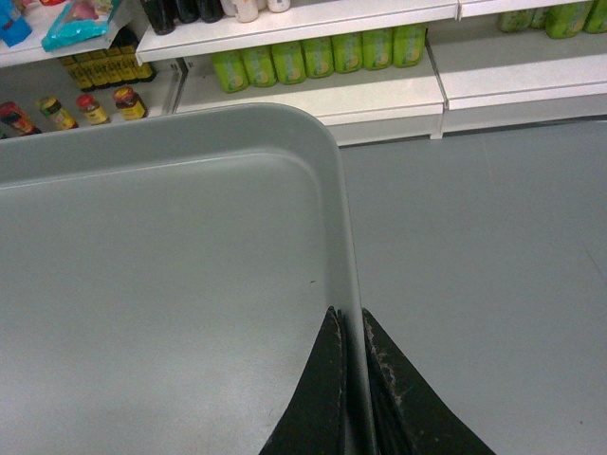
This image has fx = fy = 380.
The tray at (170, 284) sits 12.0 cm from the camera.
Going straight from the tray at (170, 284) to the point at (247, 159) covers 5.6 cm.
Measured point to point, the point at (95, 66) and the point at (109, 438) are 163.5 cm apart.
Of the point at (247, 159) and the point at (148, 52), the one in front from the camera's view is the point at (247, 159).
